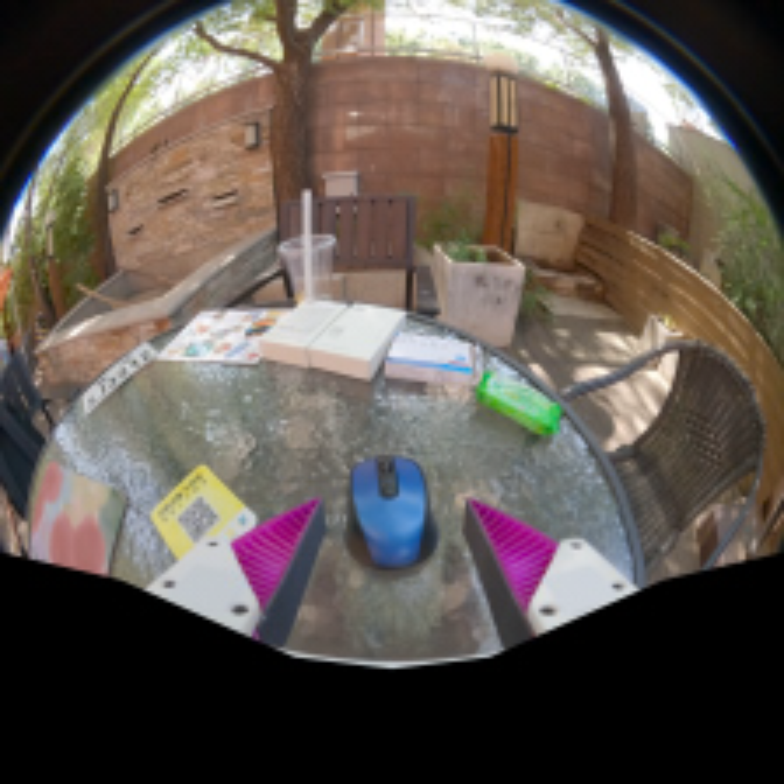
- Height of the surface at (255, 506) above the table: 0 inches
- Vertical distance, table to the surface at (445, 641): 0 inches
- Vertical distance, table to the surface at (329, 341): 1 inch
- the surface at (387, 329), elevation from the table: 1 inch
